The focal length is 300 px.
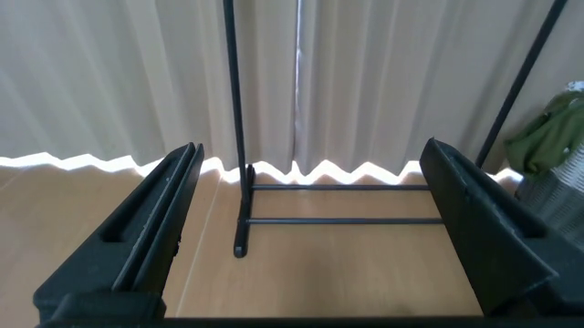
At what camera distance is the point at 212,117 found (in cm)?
103.2

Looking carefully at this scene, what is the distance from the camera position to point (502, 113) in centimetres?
77.8

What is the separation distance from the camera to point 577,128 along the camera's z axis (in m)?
0.614

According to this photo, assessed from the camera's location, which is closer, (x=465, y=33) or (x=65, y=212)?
(x=465, y=33)

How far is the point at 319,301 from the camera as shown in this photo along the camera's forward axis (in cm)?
76.0

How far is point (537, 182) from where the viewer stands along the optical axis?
2.384 feet

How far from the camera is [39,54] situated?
90.7cm

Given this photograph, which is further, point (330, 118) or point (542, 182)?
point (330, 118)

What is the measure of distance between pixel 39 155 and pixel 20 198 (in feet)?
0.678

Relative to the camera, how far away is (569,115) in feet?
2.017

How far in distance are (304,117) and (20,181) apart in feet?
3.564

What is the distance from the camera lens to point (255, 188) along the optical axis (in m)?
1.068

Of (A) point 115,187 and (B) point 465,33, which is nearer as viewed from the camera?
(B) point 465,33

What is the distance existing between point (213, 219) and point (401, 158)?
67.9cm

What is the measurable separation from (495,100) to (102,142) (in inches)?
53.88

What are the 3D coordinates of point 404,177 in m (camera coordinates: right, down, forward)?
(0.445, 0.058, 1.119)

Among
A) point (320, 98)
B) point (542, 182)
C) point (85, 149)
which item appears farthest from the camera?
point (85, 149)

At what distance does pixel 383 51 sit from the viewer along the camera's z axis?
2.800 ft

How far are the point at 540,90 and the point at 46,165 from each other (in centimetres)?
177.1

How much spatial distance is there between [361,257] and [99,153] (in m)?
1.027

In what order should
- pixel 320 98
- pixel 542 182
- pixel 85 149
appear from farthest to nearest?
pixel 85 149
pixel 320 98
pixel 542 182

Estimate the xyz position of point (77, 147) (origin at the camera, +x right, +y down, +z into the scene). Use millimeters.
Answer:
(-807, -56, 1143)

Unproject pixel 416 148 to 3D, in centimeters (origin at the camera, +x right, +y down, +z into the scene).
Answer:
(46.9, -4.7, 107.1)
